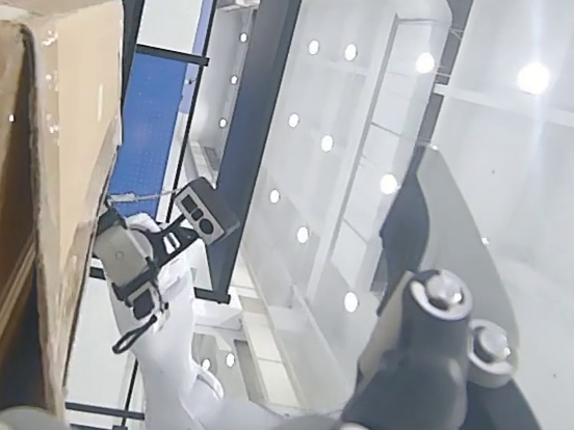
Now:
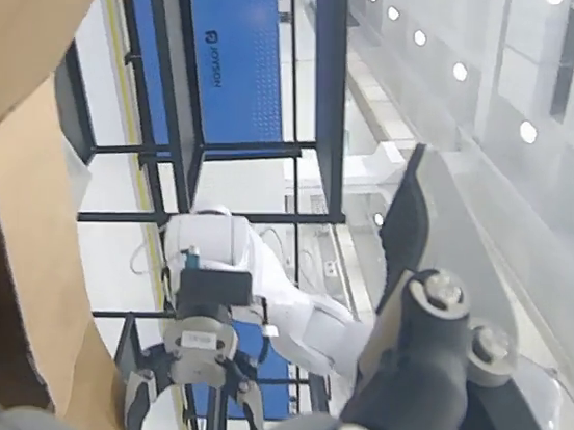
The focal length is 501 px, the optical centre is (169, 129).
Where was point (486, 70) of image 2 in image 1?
[324, 237]
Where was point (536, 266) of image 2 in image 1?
out of view
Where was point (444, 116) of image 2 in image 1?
[283, 273]
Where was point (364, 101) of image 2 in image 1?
hidden
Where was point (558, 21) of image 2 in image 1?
[388, 206]
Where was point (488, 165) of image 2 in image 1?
[314, 323]
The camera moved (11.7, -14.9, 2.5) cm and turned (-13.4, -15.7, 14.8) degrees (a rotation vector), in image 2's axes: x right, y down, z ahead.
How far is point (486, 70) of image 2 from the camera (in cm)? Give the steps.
Match in image 1: (324, 237)
Lens distortion: too large to triangulate
Estimated depth: about 564.9 cm
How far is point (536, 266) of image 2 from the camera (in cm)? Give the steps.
Match in image 1: out of view, so can't triangulate
Estimated depth: about 524.7 cm
